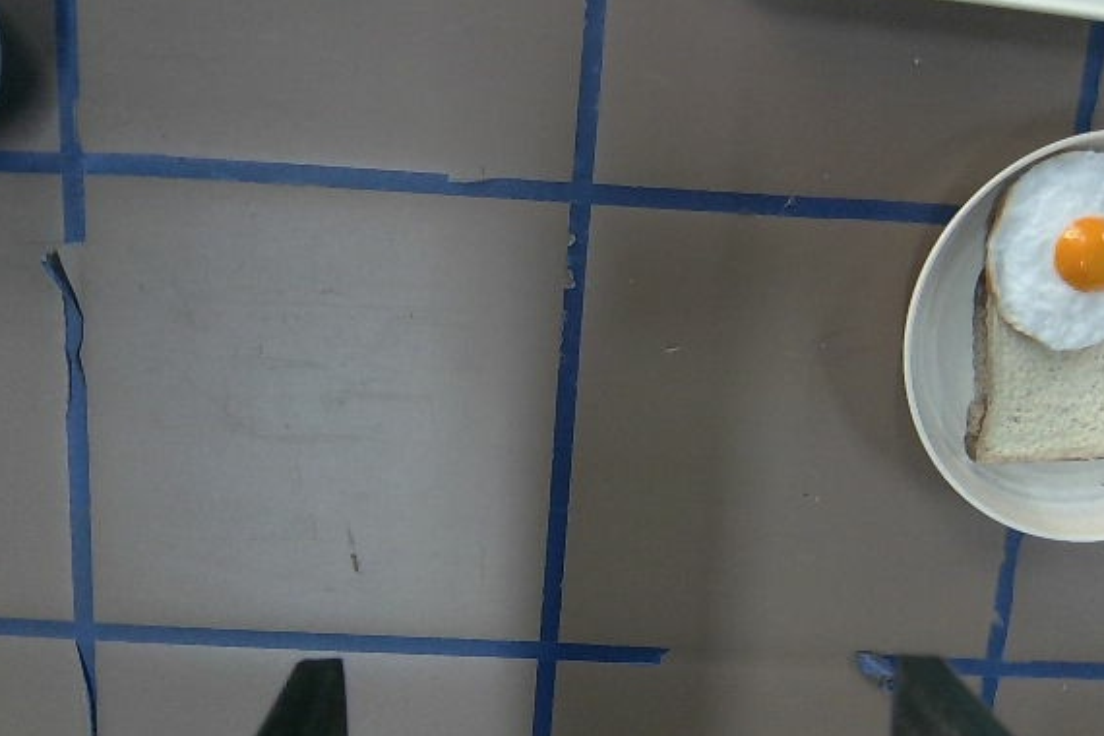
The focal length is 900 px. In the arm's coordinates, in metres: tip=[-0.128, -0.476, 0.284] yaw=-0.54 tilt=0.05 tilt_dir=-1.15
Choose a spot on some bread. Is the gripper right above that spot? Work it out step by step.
Bread: at (1046, 403)
Going straight down, the gripper lands at: (549, 392)
Error right in the image ≈ 0.242 m
Error up in the image ≈ -0.010 m
Image right, in the arm's axes = (cos(yaw), sin(yaw)) = (cos(-0.54), sin(-0.54)) = (0.858, -0.514)
Image up, in the arm's axes = (-sin(yaw), cos(yaw)) = (0.514, 0.858)
Move = error right × image right + error up × image up = 0.242 × (0.858, -0.514) + (-0.010) × (0.514, 0.858) = (0.202, -0.133) m
New position = tip + move = (-0.128, -0.476) + (0.202, -0.133) = (0.074, -0.609) m
Length of the move = √(0.202² + (-0.133)²) = 0.242 m
Lined up (within 0.02 m)? 0.242 ≥ 0.02, so no
